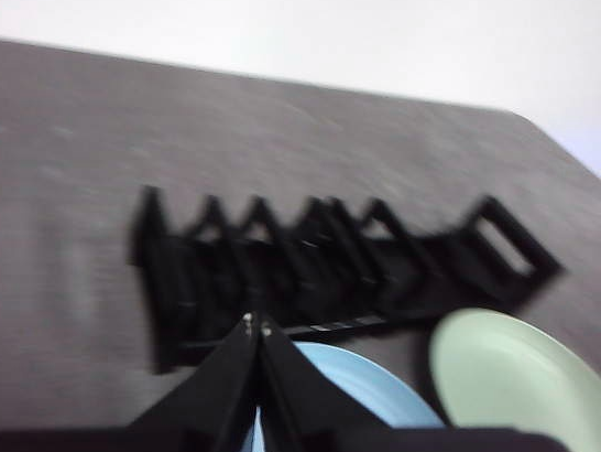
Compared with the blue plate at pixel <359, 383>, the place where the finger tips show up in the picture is higher.
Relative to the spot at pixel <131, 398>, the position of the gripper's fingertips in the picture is higher.
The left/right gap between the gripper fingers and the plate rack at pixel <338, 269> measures 7 centimetres to the right.
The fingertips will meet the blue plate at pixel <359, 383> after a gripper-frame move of 8 centimetres to the right, 18 centimetres down and 21 centimetres forward.
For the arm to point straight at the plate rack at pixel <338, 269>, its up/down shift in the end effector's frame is 11 centimetres down.
